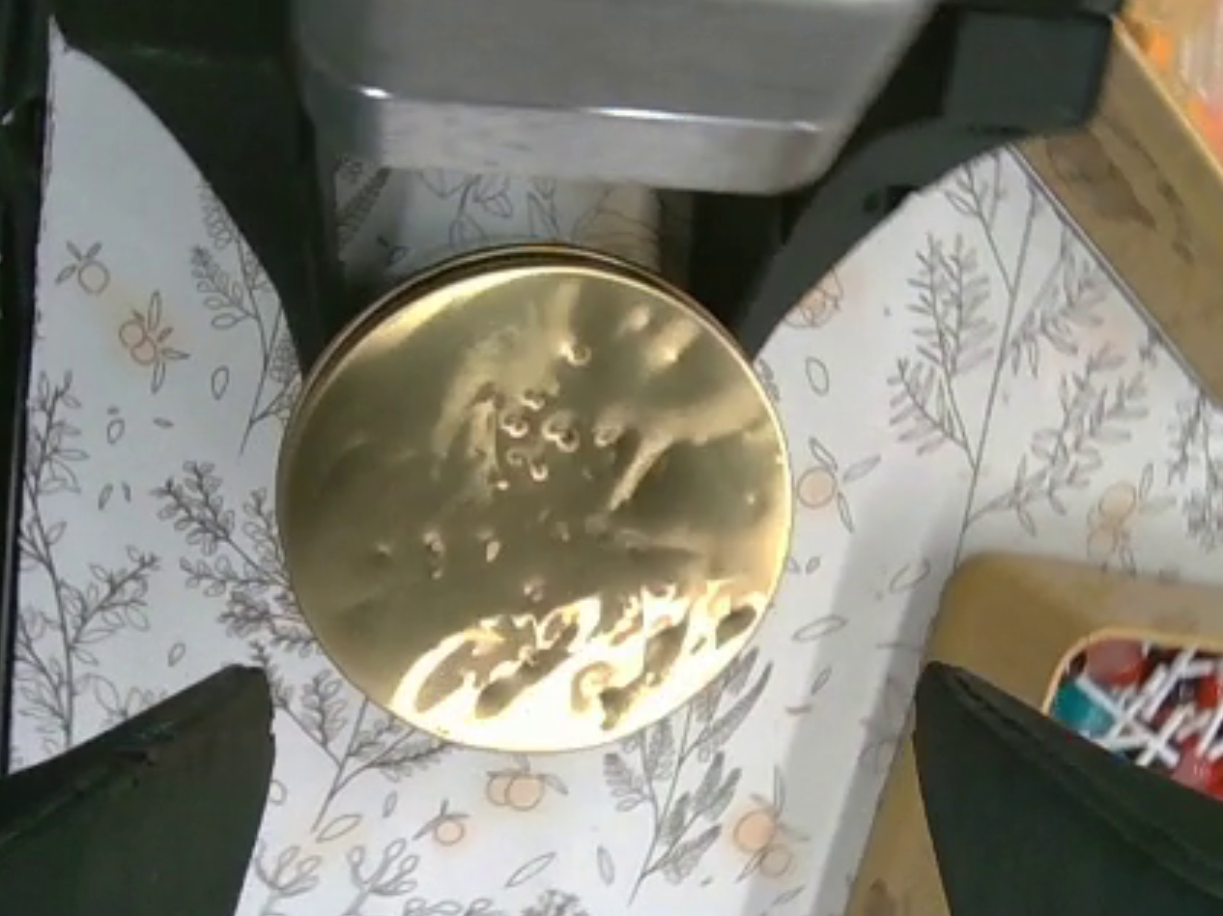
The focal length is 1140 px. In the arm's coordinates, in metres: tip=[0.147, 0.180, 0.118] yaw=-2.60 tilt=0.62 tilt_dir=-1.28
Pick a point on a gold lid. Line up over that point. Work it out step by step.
Gold lid: pixel (534, 482)
Spot straight below the gripper: (555, 600)
Gap right in the picture ≈ -0.003 m
Gap up in the picture ≈ 0.020 m
Picture right, in the arm's axes = (cos(yaw), sin(yaw)) = (cos(-2.60), sin(-2.60)) = (-0.857, -0.516)
Picture up, in the arm's axes = (-sin(yaw), cos(yaw)) = (0.516, -0.857)
Move = gap right × picture right + gap up × picture up = -0.003 × (-0.857, -0.516) + 0.020 × (0.516, -0.857) = (0.013, -0.016) m
Goal = tip + move = (0.147, 0.180) + (0.013, -0.016) = (0.160, 0.164) m
Length of the move = √(0.013² + (-0.016)²) = 0.021 m
Already lined up (within 0.02 m)? 0.021 ≥ 0.02, so no
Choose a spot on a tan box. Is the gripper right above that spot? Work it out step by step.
Tan box: pixel (1018, 618)
Spot straight below the gripper: (555, 600)
Gap right in the picture ≈ 0.105 m
Gap up in the picture ≈ -0.023 m
Picture right, in the arm's axes = (cos(yaw), sin(yaw)) = (cos(-2.60), sin(-2.60)) = (-0.857, -0.516)
Picture up, in the arm's axes = (-sin(yaw), cos(yaw)) = (0.516, -0.857)
Move = gap right × picture right + gap up × picture up = 0.105 × (-0.857, -0.516) + (-0.023) × (0.516, -0.857) = (-0.102, -0.034) m
Goal = tip + move = (0.147, 0.180) + (-0.102, -0.034) = (0.045, 0.146) m
Length of the move = √((-0.102)² + (-0.034)²) = 0.108 m
Lined up (within 0.02 m)? 0.108 ≥ 0.02, so no
